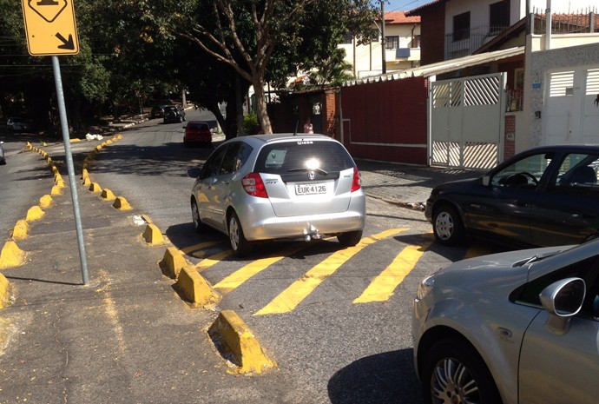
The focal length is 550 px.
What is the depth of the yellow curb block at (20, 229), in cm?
921.9
